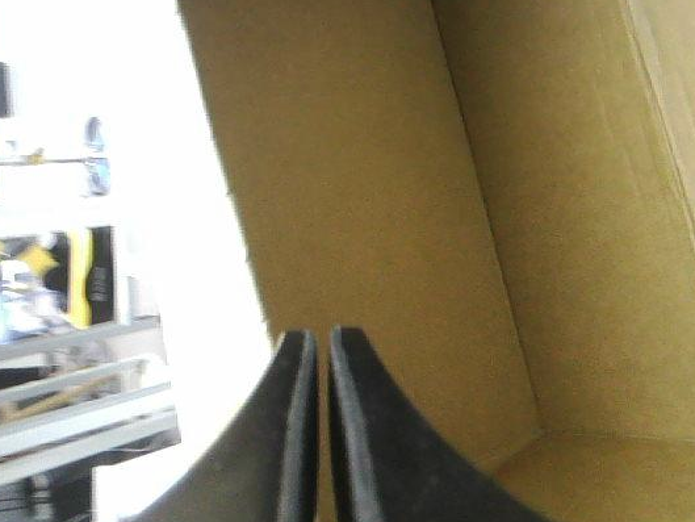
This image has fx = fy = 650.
[INFO] nearer item, the point at (296,406) vs the point at (372,516): the point at (372,516)
[INFO] nearer item, the point at (355,393) vs the point at (369,483): the point at (369,483)
[INFO] the point at (250,413) distance to camera: 8.8 centimeters
[INFO] depth at the point at (396,480): 7.4 centimeters
[INFO] true distance the point at (369,483) to the point at (368,441): 0.9 centimeters
[INFO] Euclidean distance the point at (250,413) to the point at (372,516): 2.7 centimeters
[INFO] distance from camera to the point at (368,441): 8.2 centimeters
